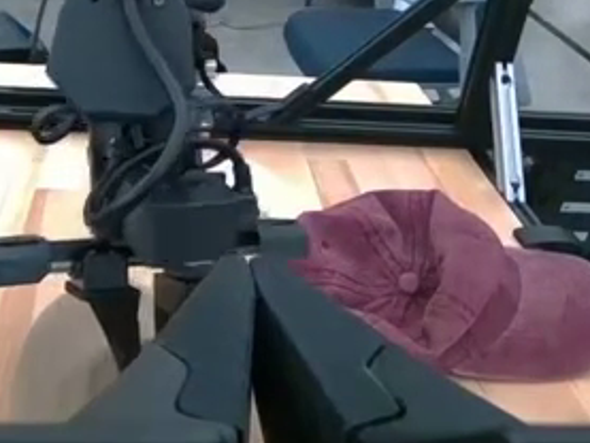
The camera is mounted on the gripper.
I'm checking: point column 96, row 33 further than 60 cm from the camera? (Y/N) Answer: N
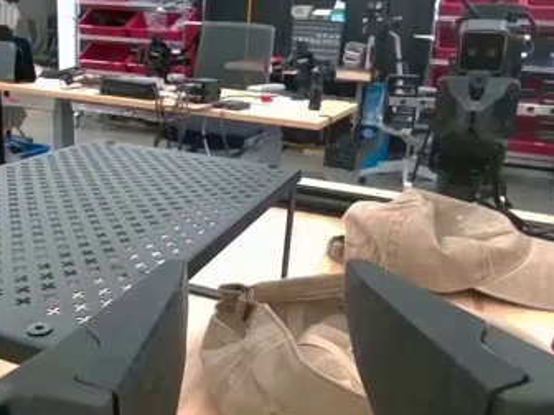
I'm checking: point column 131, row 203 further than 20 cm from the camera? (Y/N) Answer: Y
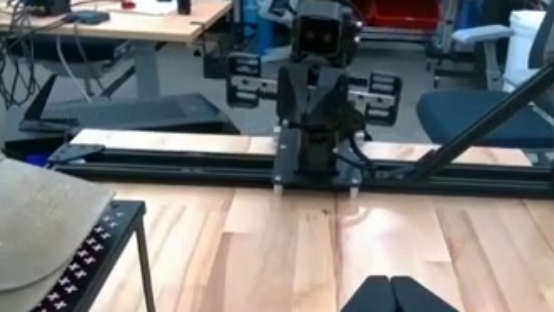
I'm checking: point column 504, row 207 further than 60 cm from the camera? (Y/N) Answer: Y
